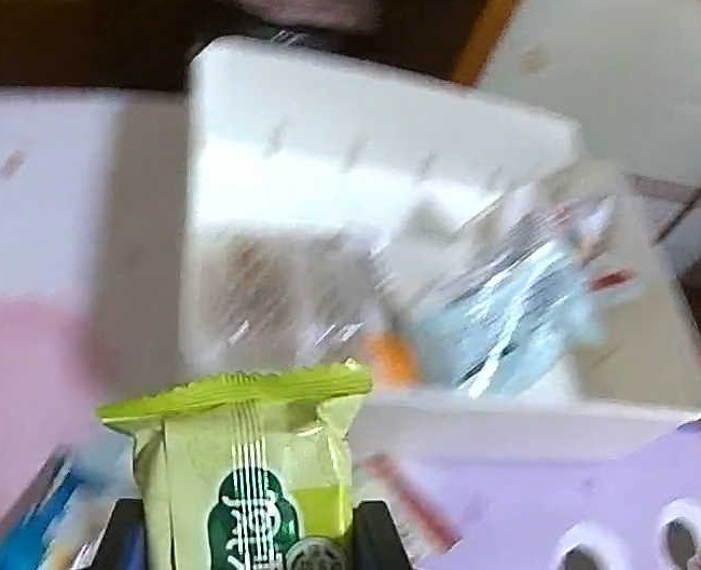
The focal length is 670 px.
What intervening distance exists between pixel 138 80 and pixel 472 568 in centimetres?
151.7

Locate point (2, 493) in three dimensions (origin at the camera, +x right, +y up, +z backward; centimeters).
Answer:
(-16.6, -10.0, -27.7)

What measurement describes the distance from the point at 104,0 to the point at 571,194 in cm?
124.7

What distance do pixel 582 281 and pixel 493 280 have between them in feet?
0.254

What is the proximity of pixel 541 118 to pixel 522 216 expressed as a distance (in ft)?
0.366

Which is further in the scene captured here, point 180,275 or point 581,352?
point 581,352

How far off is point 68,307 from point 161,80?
1385 millimetres

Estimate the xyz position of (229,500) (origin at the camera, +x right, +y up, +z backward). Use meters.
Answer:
(-0.020, -0.036, -0.107)

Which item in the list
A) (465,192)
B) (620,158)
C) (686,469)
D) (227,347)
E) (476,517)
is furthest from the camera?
(620,158)

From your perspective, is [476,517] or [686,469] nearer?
[476,517]

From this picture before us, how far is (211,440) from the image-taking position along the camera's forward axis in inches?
4.36

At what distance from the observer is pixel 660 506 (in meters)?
0.417

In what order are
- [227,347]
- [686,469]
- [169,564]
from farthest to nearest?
1. [686,469]
2. [227,347]
3. [169,564]

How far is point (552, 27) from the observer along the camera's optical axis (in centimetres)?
95.0

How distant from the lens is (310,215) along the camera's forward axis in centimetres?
45.5

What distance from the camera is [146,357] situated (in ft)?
1.150

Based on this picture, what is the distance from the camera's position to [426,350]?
1.262ft

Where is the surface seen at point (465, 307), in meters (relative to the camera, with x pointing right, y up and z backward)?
(0.067, -0.012, -0.382)

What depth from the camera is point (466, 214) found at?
515 mm

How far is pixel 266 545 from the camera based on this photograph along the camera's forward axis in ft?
0.346

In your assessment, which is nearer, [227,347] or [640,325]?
[227,347]

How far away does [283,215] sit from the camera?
1.465 feet

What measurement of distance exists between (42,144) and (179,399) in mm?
376
